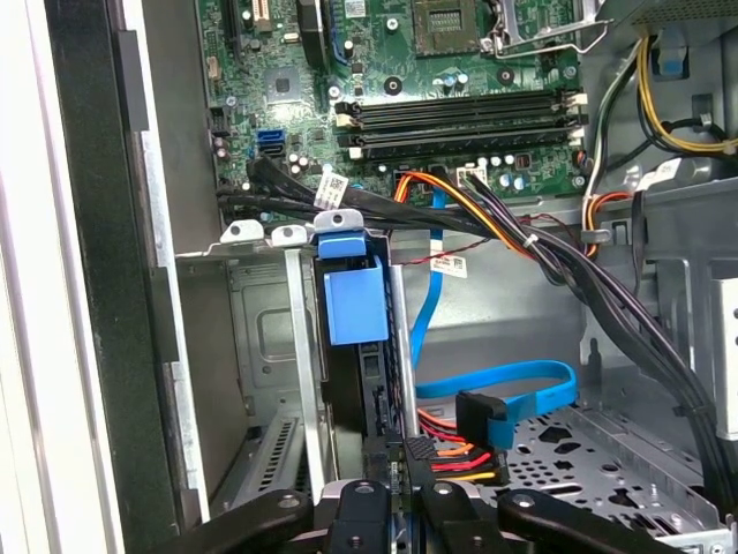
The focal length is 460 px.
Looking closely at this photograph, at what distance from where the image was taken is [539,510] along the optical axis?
99 mm

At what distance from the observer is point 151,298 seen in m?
0.15

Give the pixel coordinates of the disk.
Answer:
(352, 302)

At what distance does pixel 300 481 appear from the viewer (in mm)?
233

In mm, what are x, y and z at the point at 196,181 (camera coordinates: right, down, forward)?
(-92, -54, 247)

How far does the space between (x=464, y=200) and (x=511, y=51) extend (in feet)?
0.40

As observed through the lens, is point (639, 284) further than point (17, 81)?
No

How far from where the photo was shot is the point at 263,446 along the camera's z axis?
0.880ft

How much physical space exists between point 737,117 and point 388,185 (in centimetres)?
24.8

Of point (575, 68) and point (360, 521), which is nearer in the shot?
point (360, 521)

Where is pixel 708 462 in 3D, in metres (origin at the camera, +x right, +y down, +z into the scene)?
(0.147, 0.077, 0.195)

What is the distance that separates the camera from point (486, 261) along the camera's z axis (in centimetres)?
32.6

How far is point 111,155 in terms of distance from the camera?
0.14 m

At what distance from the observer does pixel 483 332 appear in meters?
0.33

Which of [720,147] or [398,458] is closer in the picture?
[398,458]

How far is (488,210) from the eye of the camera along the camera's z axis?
0.843 feet

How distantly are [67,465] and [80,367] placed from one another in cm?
7.2

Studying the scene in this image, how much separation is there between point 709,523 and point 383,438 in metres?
0.14
